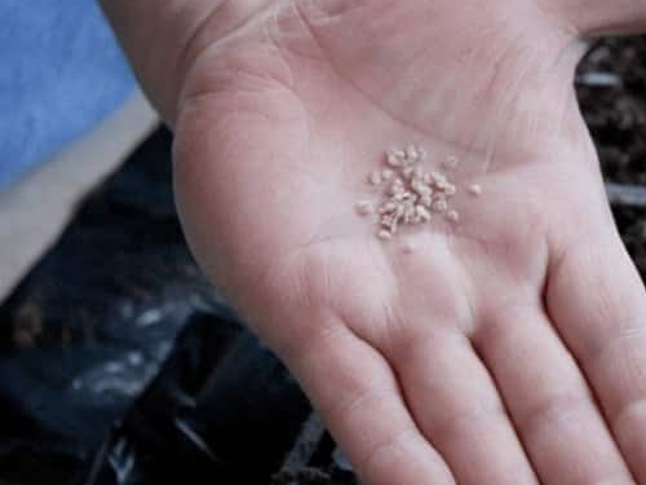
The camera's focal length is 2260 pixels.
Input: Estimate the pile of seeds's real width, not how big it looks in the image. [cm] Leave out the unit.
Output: 2.7
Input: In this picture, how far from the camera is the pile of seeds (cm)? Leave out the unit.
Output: 56.2
